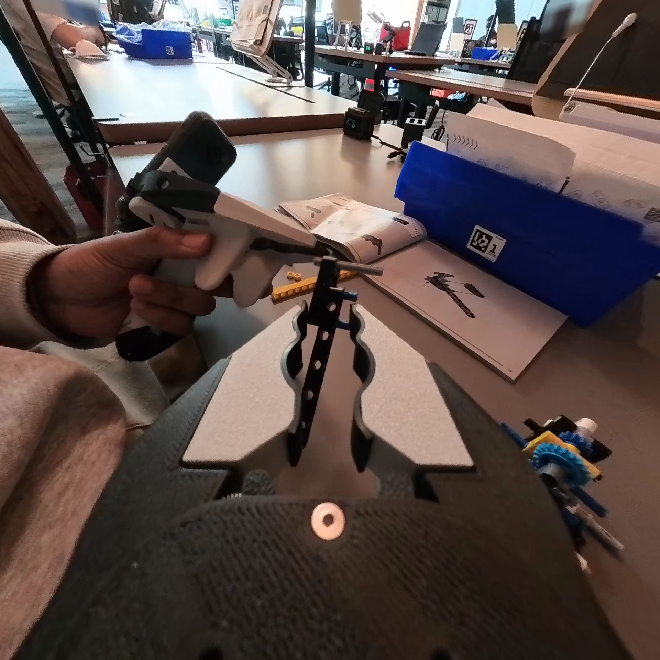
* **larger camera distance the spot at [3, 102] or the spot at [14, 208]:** spot at [3, 102]
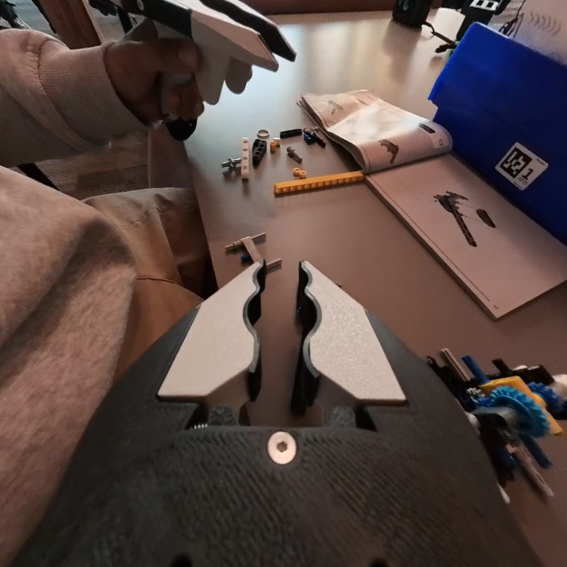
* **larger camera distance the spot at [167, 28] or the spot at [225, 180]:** spot at [225, 180]
